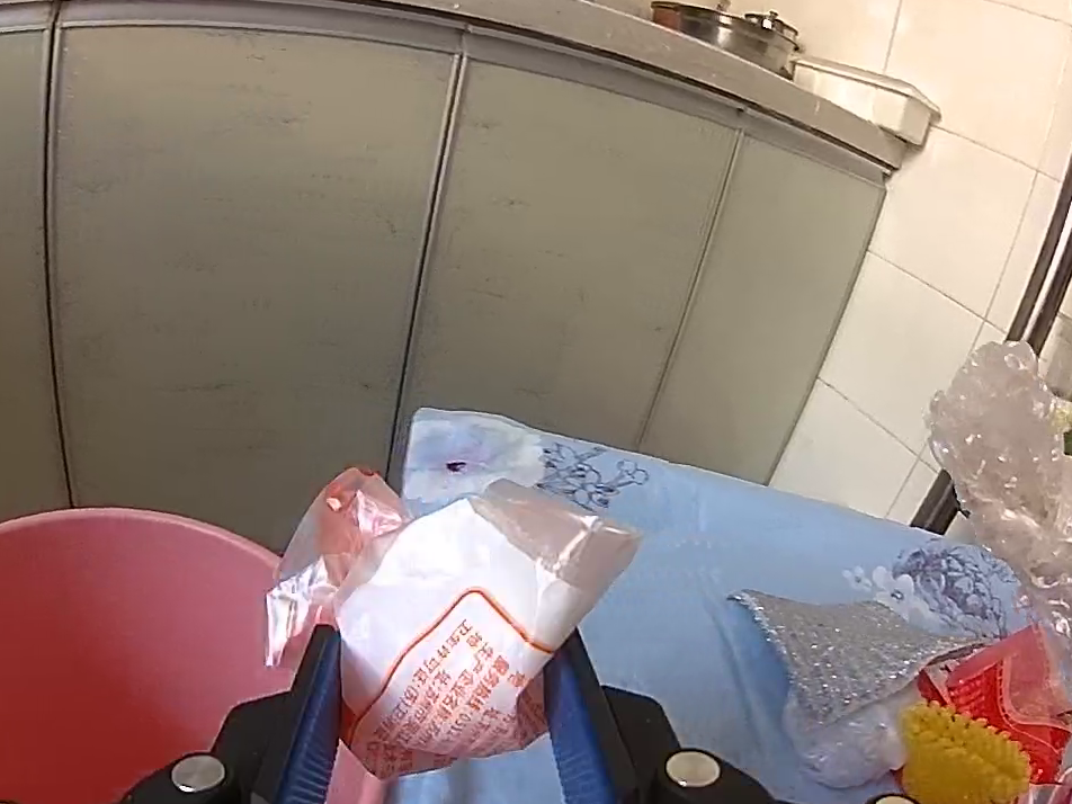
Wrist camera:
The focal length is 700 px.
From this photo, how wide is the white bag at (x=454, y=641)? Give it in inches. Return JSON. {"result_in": 1.4}
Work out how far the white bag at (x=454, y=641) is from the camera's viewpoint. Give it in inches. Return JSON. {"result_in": 4.1}
